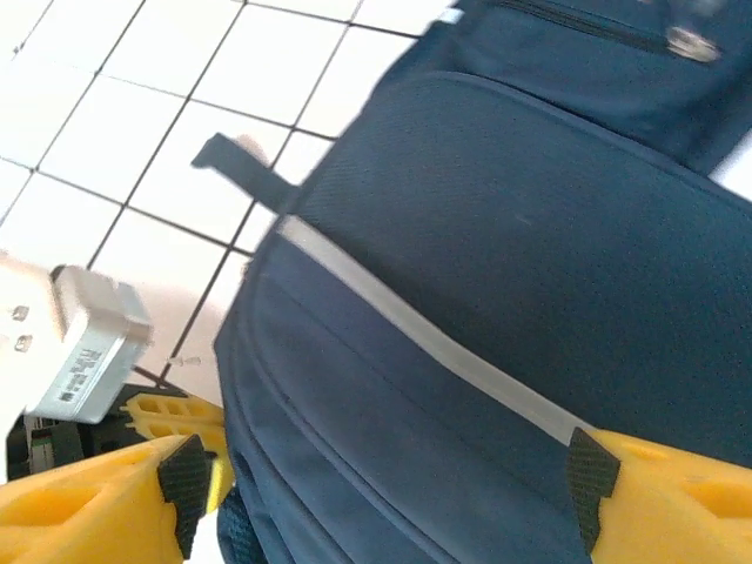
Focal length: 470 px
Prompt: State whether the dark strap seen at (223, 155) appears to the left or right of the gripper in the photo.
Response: left

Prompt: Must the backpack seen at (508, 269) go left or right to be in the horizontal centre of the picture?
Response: left

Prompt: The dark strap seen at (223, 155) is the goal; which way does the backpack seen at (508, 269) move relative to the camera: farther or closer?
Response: farther

